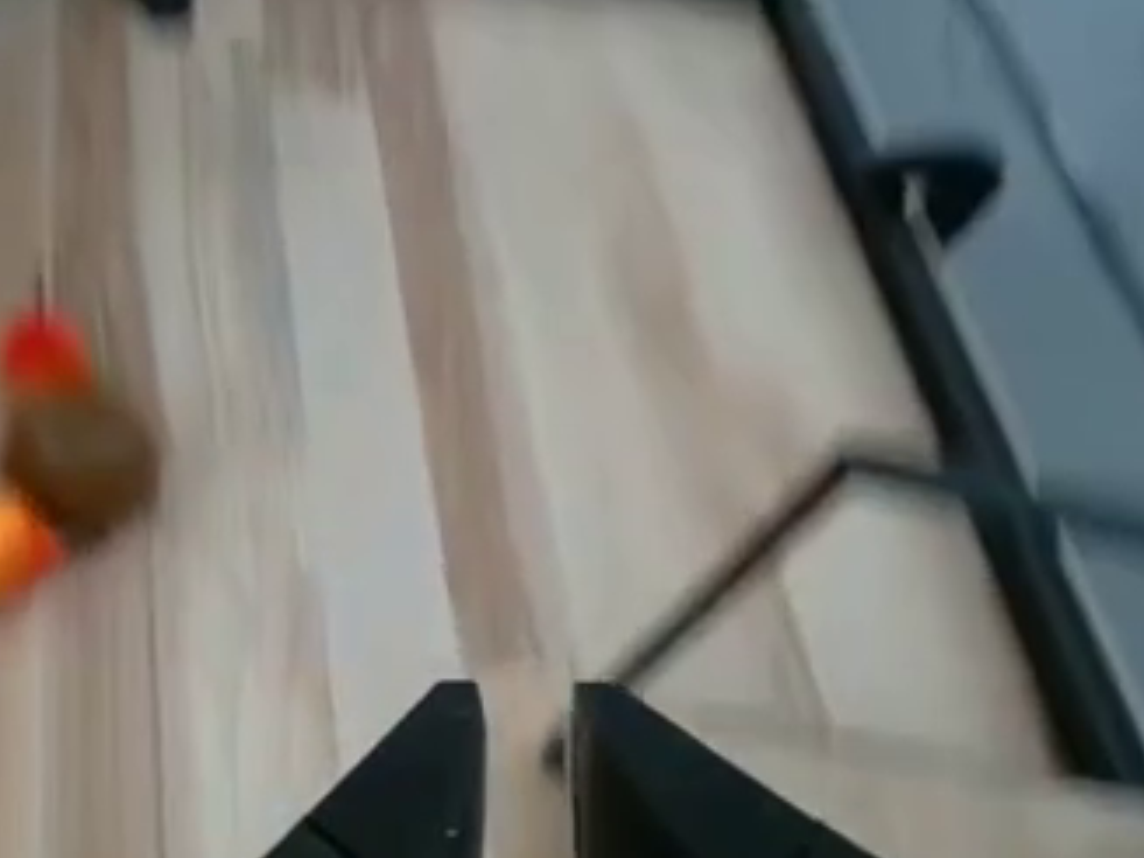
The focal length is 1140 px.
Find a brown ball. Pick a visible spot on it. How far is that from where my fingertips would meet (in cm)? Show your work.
Where the fingertips would meet: pixel (531, 725), depth: about 10.9 cm
Brown ball: pixel (82, 446), depth: about 35.2 cm
Forward = object depth - fingertip depth = 35.2 - 10.9 = 24.3 cm
Right of the fingertips: about -11.6 cm
Down from the fingertips: about -4.5 cm
Total distance = sqrt(forward^2 + right^2 + down^2) = sqrt(24.3^2 + (-11.6)^2 + (-4.5)^2) = 27.3 cm
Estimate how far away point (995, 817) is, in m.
0.346
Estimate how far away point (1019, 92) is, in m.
2.556
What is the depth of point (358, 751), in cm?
35.6
